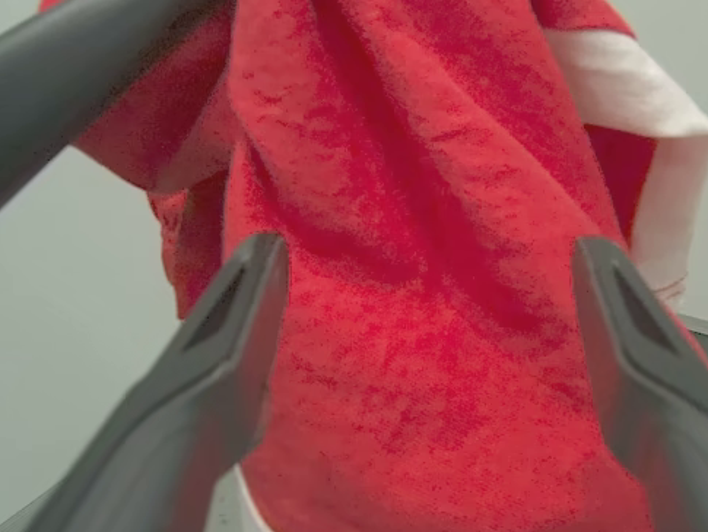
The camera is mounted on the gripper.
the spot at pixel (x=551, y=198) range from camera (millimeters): 133
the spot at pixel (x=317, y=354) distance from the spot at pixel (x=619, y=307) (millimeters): 66
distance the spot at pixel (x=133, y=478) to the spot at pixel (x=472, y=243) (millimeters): 81
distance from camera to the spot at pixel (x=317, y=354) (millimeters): 142
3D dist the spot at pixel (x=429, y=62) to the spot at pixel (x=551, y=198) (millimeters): 34
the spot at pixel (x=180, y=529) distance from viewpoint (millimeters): 76
